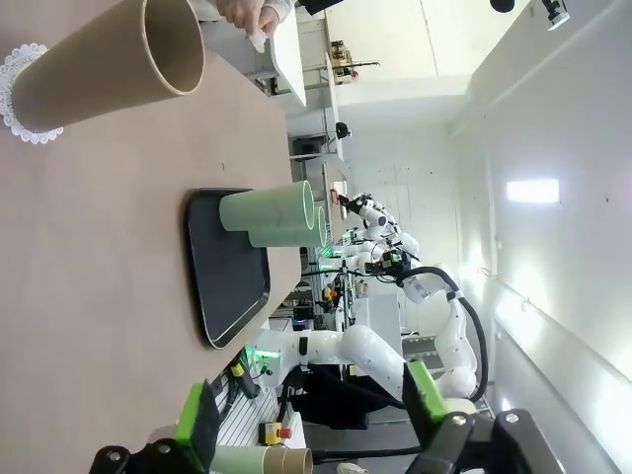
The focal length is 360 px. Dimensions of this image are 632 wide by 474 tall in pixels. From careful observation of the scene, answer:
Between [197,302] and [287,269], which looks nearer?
[197,302]

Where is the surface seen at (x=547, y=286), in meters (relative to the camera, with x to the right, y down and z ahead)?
(2.252, 0.433, 2.956)

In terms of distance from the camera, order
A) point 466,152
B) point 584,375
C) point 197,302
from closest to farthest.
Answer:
1. point 197,302
2. point 584,375
3. point 466,152

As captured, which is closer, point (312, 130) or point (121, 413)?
point (121, 413)

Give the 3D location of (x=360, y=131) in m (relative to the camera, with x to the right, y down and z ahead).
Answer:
(0.650, -1.586, 4.955)

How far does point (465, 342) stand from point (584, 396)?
234.5cm

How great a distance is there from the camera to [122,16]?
0.164 meters

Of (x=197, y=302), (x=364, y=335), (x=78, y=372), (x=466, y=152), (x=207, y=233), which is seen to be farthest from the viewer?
(x=466, y=152)

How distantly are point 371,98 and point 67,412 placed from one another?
429.1 cm

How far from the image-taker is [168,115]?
0.464 metres

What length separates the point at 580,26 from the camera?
198.0cm

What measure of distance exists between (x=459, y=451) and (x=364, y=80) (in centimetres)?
447.3

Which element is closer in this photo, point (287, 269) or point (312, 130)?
point (287, 269)

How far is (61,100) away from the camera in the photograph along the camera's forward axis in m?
0.199

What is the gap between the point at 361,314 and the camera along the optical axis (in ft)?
9.087

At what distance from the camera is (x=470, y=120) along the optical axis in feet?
14.643

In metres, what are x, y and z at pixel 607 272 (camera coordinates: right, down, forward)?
(2.257, 0.230, 2.100)

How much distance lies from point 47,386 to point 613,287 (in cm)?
307.7

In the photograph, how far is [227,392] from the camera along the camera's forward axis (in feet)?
2.904

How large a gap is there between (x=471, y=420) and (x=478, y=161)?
4906 mm

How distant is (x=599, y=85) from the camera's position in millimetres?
1963

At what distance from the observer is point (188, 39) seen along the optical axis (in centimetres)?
23.8

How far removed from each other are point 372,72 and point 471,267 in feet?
9.825
